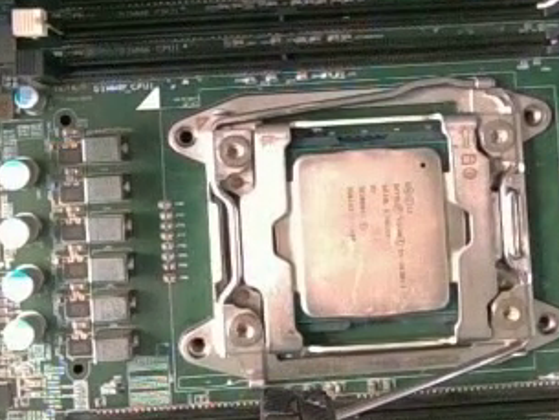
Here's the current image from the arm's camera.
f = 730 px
Operator: How far off is the spot at <222, 222> from whoever took this picture?
Robot: 191 millimeters.
Operator: How far off is the spot at <422, 121> from whoever took this picture?
Robot: 193 millimeters.
Operator: How far off is the spot at <15, 11> from whoever took this picture?
Robot: 169 millimeters.
Operator: How far off is the spot at <376, 164> from whoever took this picture?
Robot: 188 millimeters.
